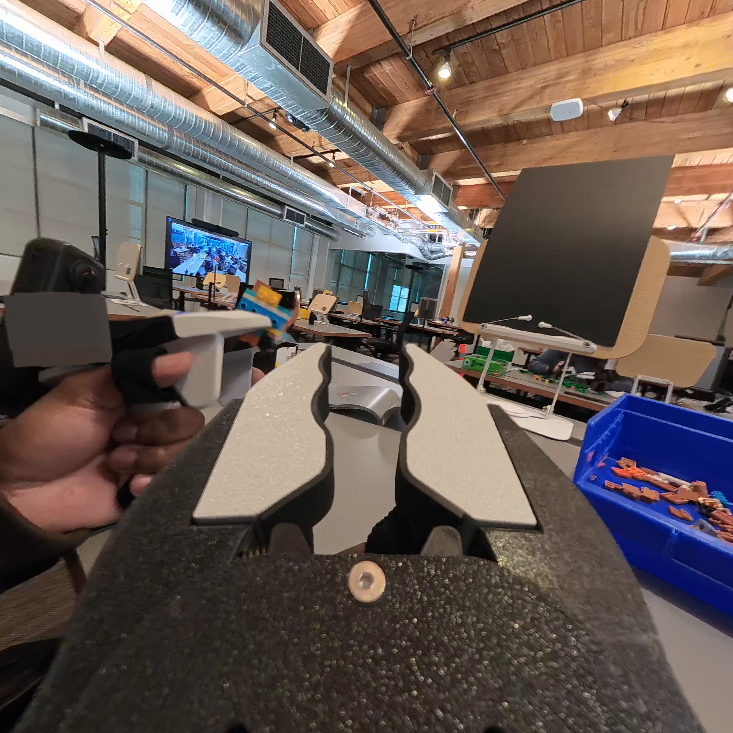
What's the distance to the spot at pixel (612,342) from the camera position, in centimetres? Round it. around 55 centimetres
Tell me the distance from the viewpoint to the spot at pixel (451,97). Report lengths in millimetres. around 3428 millimetres
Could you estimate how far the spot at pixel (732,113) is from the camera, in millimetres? around 2963 millimetres
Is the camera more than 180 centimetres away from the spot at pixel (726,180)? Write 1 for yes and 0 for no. 1
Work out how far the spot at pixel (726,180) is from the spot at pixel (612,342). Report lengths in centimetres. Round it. around 535 centimetres
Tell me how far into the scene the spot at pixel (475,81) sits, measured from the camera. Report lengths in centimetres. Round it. around 327 centimetres
